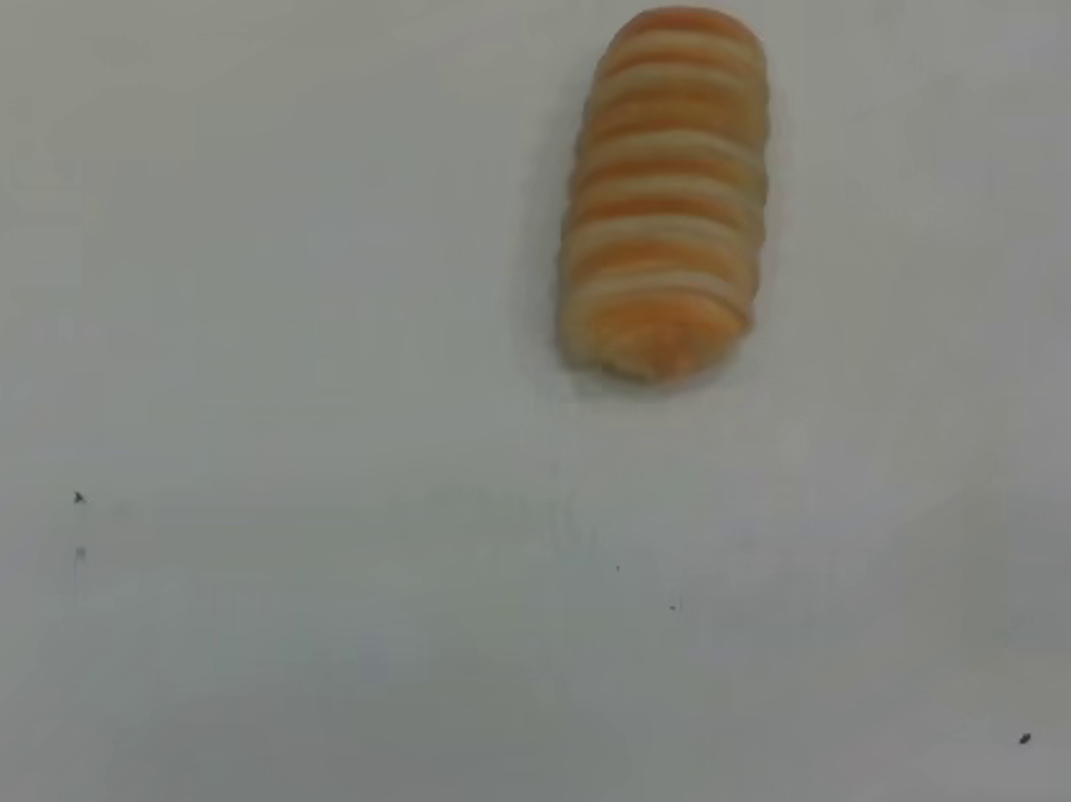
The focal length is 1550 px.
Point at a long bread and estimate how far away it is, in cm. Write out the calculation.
Position in the image: (666, 194)
Opposite edges: (570, 181), (764, 208)
Span in the image = sqrt((764 - 570)^2 + (208 - 181)^2) = 196 px
Physical span ≈ 6.4 cm
Distance from the camera = focal length * physical span / span in the image = 1550 * 6.4 / 196 = 50.6 cm
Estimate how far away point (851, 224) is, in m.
0.54
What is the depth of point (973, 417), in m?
0.50
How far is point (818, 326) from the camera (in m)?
0.52
